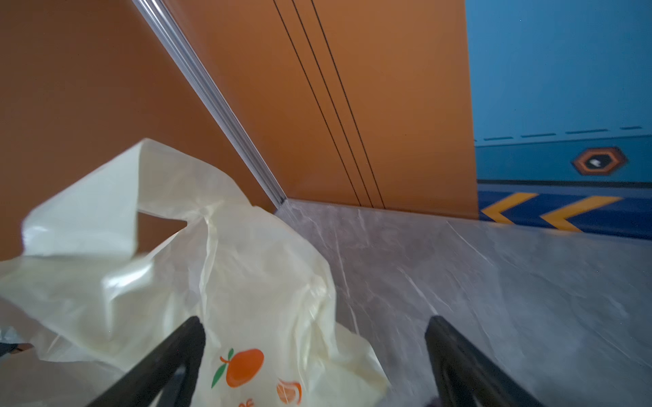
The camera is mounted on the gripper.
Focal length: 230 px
- camera range gap the spot at pixel (101, 62) over the spot at pixel (311, 42): 9.2 cm.
- the spot at pixel (431, 80) depth from viewpoint: 34.6 cm.
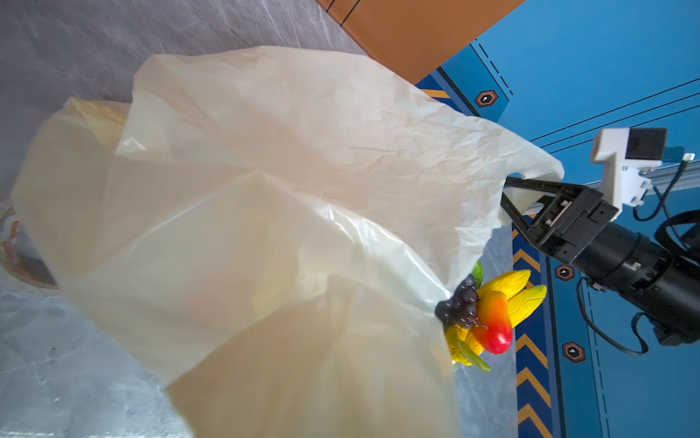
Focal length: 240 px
- the spot at pixel (560, 119) depth from viewpoint: 56.8 cm.
